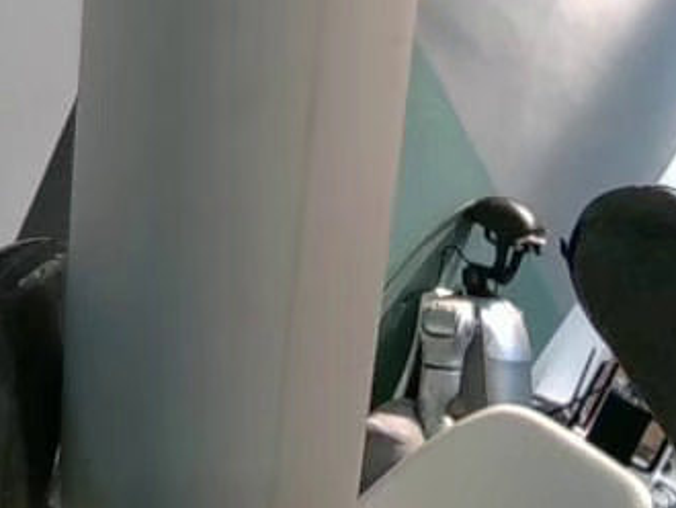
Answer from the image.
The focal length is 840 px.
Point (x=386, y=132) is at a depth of 78 millimetres.
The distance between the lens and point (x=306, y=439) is 80 millimetres.
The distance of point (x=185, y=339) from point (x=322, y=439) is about 17 millimetres.
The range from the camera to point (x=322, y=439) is 81 millimetres.
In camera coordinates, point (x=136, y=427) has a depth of 76 millimetres.
